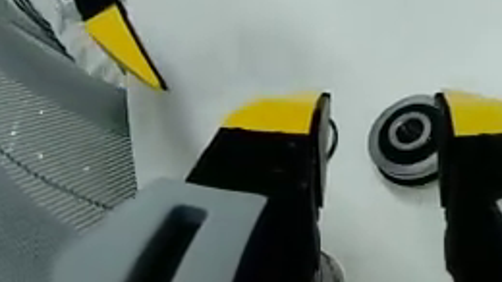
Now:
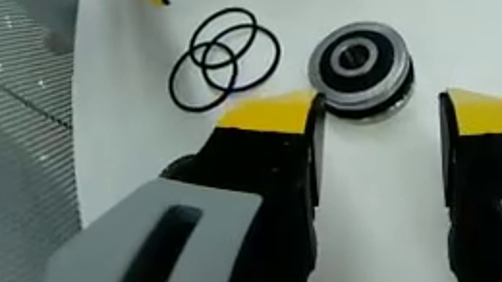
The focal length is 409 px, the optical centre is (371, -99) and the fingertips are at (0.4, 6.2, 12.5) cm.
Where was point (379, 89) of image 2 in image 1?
[433, 159]
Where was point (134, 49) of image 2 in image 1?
[161, 140]
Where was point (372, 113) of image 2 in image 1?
[427, 181]
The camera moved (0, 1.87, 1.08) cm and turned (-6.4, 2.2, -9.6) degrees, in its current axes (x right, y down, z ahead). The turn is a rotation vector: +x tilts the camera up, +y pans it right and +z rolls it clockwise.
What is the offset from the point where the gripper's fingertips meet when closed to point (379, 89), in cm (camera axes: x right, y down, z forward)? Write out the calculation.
Match in image 1: (433, 159)
Lens distortion: too large to triangulate
Depth: about 14.2 cm
Right of the camera: about 0.3 cm
Down from the camera: about 7.1 cm
Offset = (right, down, depth) - fingertips = (0.3, 7.1, 14.2) - (0.4, 6.2, 12.5) = (-0.1, 0.9, 1.7) cm
Is that point where the fingertips would close? no
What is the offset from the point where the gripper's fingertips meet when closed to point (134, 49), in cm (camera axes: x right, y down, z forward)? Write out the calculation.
Match in image 1: (161, 140)
Lens distortion: too large to triangulate
Depth: about 21.5 cm
Right of the camera: about -15.0 cm
Down from the camera: about 9.4 cm
Offset = (right, down, depth) - fingertips = (-15.0, 9.4, 21.5) - (0.4, 6.2, 12.5) = (-15.4, 3.2, 9.0) cm
Is that point where the fingertips would close? no
